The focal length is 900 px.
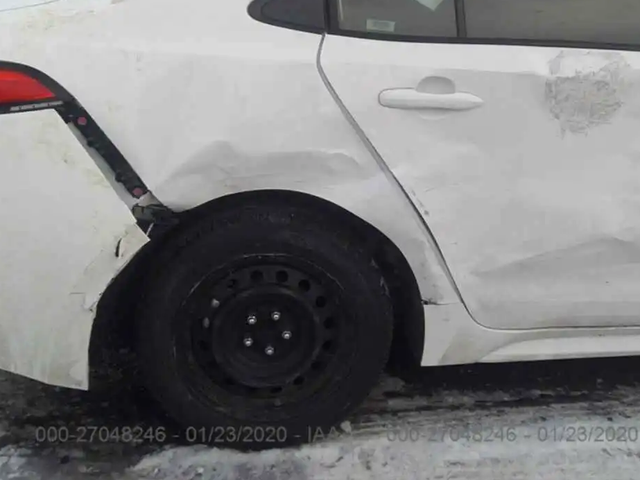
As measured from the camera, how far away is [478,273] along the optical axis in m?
2.31

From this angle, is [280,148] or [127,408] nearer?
[280,148]

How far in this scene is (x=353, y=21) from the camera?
7.12 ft

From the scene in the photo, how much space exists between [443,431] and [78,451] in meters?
0.99

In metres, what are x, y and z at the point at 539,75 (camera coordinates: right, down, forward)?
(0.53, -0.40, 2.15)

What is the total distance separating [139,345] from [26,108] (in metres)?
0.65

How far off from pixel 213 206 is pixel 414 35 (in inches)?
25.4

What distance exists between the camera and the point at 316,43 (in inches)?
84.2

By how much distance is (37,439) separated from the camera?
2.54m

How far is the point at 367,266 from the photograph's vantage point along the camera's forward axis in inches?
89.1

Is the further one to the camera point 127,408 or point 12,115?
point 127,408

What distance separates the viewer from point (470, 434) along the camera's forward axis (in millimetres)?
2528

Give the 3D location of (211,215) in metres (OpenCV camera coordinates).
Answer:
(-0.26, -0.06, 2.20)

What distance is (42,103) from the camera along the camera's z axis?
82.6 inches

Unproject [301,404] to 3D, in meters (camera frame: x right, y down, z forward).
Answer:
(-0.05, 0.43, 2.41)

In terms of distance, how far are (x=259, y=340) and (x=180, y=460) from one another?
1.31 feet

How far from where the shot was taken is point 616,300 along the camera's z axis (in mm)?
2375

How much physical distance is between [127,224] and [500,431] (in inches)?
46.7

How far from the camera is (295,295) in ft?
7.46

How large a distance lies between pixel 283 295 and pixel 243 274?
12 centimetres
